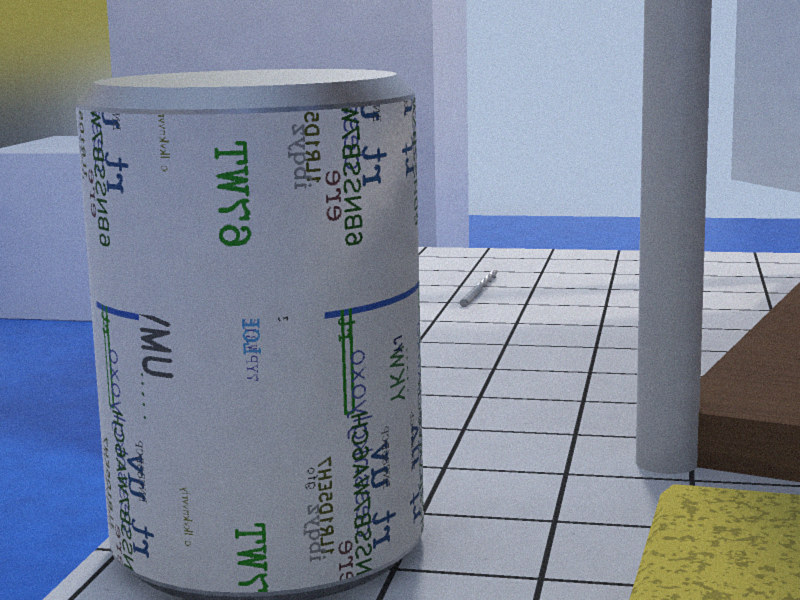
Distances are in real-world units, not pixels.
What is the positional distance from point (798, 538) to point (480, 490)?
0.131 m

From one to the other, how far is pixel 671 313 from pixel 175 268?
14.1 centimetres

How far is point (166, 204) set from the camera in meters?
0.259

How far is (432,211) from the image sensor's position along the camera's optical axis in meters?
2.073

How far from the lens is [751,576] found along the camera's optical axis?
0.677ft

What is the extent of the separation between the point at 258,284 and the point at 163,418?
3.6 cm

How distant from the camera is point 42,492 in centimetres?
218.6

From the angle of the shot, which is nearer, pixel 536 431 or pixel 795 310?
pixel 536 431

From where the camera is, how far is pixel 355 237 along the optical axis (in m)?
0.267

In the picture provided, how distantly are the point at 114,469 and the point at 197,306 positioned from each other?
4.8 cm

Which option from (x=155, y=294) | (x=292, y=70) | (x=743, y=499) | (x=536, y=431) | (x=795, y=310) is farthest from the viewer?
(x=795, y=310)

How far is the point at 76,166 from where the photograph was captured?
327.9 cm

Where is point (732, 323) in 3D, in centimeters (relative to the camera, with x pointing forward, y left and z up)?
(51.0, -13.0, -0.9)

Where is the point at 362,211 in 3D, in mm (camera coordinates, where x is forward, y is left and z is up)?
(267, 8, 18)

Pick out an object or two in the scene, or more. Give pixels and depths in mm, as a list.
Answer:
- can (256, 326): 262 mm

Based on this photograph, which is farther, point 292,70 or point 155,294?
point 292,70

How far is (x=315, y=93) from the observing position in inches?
10.16

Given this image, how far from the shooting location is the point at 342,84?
26.3 centimetres
